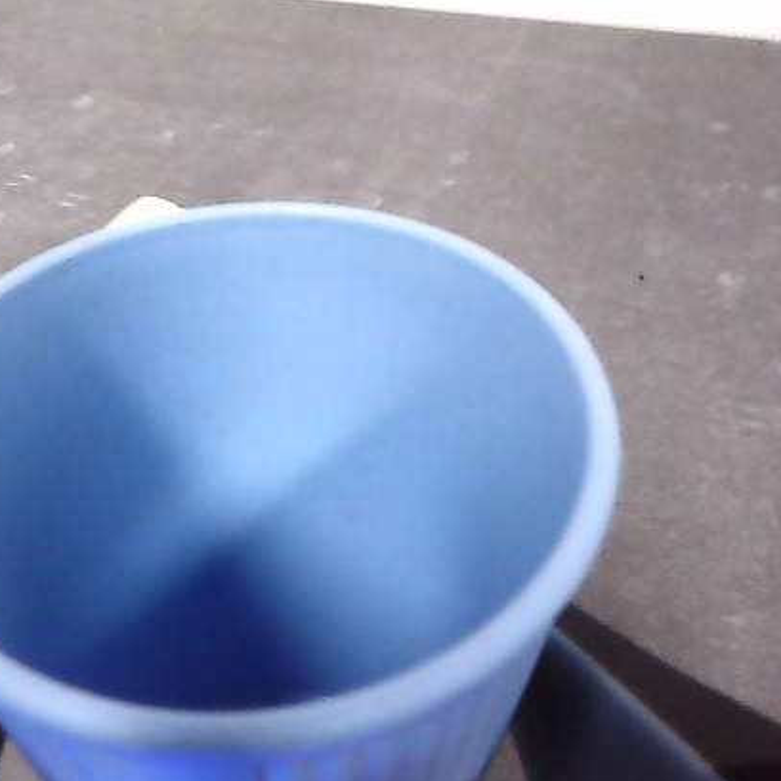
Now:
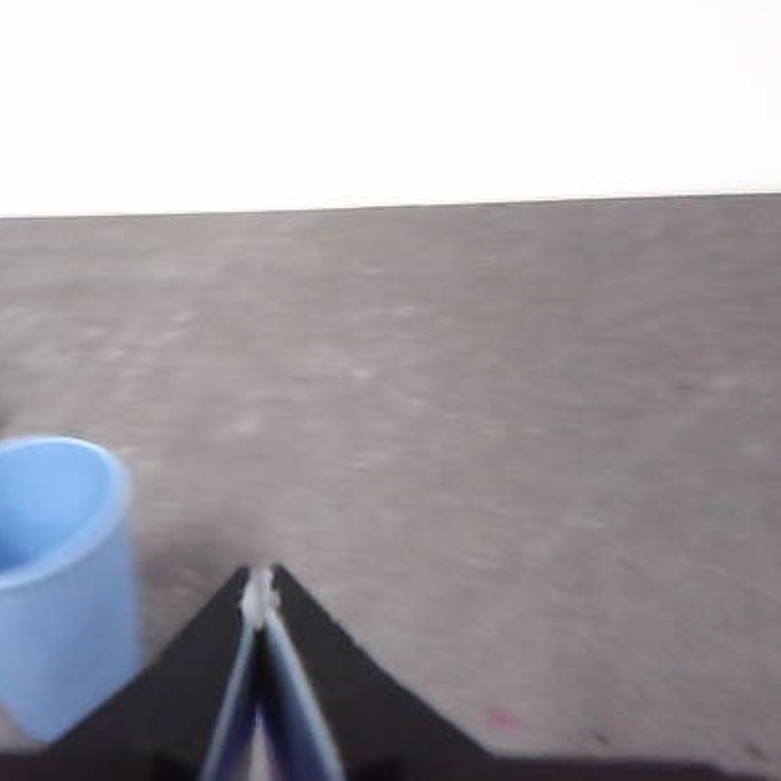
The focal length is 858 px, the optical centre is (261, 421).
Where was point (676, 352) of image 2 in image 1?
out of view
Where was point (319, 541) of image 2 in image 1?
[711, 532]
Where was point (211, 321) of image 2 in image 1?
[499, 171]
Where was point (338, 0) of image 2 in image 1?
out of view
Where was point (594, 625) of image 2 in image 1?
out of view
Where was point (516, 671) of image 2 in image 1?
out of view
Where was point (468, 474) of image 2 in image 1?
out of view
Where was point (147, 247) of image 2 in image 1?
[397, 53]
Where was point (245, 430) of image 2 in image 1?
hidden
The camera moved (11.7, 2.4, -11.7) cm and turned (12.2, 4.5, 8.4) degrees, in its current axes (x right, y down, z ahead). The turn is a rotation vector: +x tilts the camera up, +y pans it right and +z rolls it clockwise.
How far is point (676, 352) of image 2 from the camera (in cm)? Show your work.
In image 1: out of view, so can't triangulate
Depth by eye ≈ 52.0 cm
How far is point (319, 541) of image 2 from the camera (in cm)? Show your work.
In image 1: (711, 532)
Lens distortion: small
Without the rotation = (711, 532) rotated by (-12.2, -4.5, -8.4) degrees = (670, 653)
Shift in x = 670 - 319 = 351 px
Pixels from centre = 670 - 261 = 409 px
Depth = (focal length · move right - pixels from centre · move ahead) / shift = (858 · 11.7 - 409 · (-11.7)) / 351 = (10038.6 - (-4785.3)) / 351 = 14823.9 / 351 = 42.2 cm
